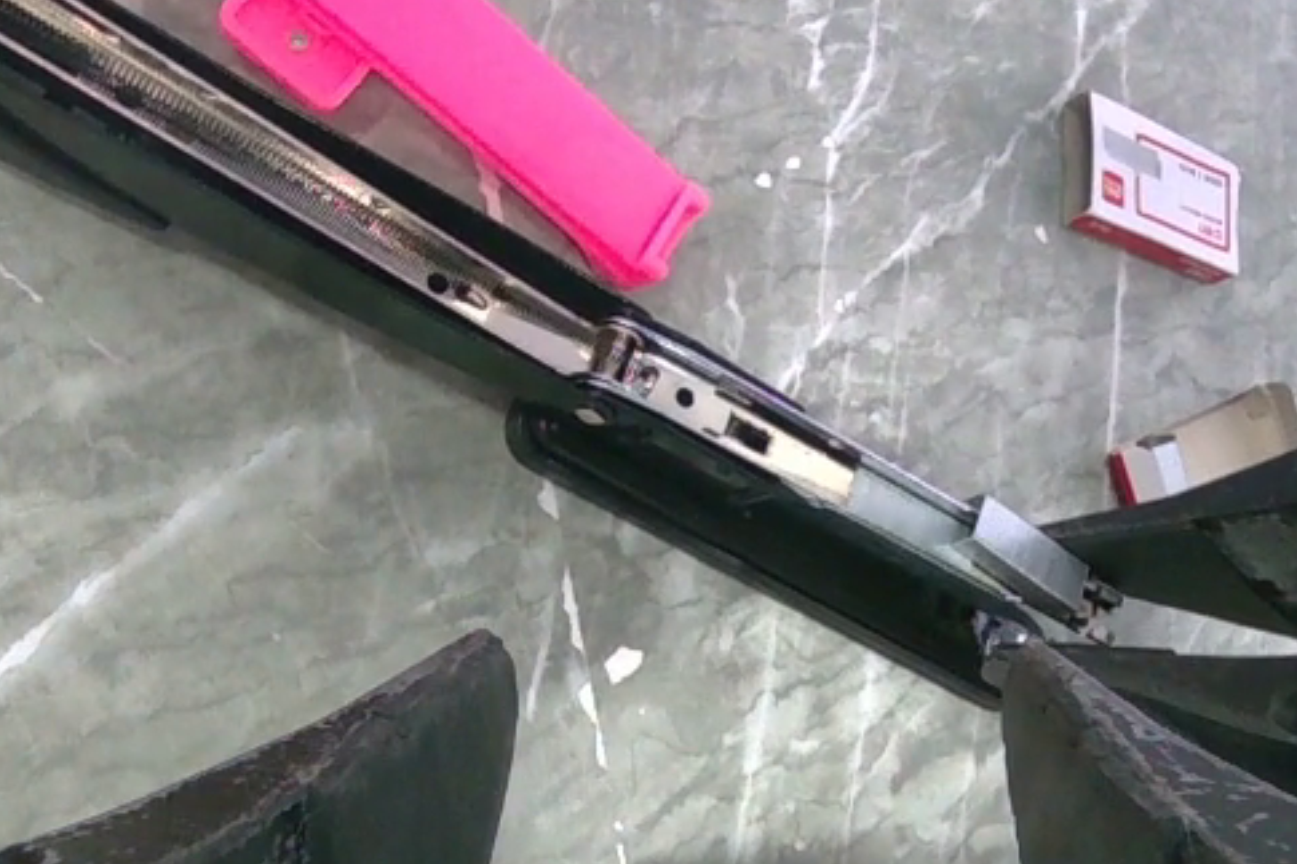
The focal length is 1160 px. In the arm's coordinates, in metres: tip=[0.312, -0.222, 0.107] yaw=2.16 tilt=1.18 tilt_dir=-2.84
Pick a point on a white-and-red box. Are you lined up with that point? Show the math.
White-and-red box: pixel (1148, 180)
Where the gripper would land, going straight down: (493, 691)
Error right in the image ≈ 0.183 m
Error up in the image ≈ 0.158 m
Image right, in the arm's axes = (cos(yaw), sin(yaw)) = (cos(2.16), sin(2.16)) = (-0.556, 0.831)
Image up, in the arm's axes = (-sin(yaw), cos(yaw)) = (-0.831, -0.556)
Move = error right × image right + error up × image up = 0.183 × (-0.556, 0.831) + 0.158 × (-0.831, -0.556) = (-0.233, 0.064) m
Target = tip + move = (0.312, -0.222) + (-0.233, 0.064) = (0.079, -0.158) m
Length of the move = √((-0.233)² + 0.064²) = 0.242 m
Lined up (within 0.02 m)? 0.242 ≥ 0.02, so no
